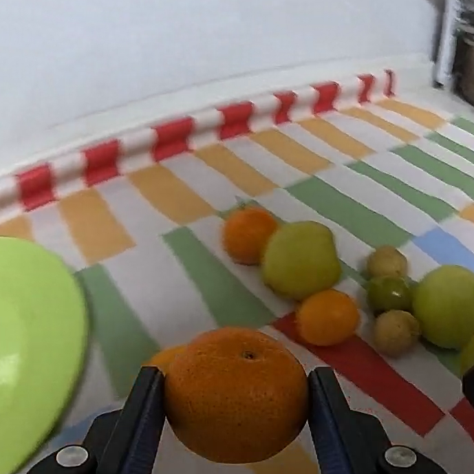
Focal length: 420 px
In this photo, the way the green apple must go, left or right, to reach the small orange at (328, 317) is left.
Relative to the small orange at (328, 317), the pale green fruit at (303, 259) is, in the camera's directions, 0.012 m to the left, 0.032 m up and 0.013 m forward.
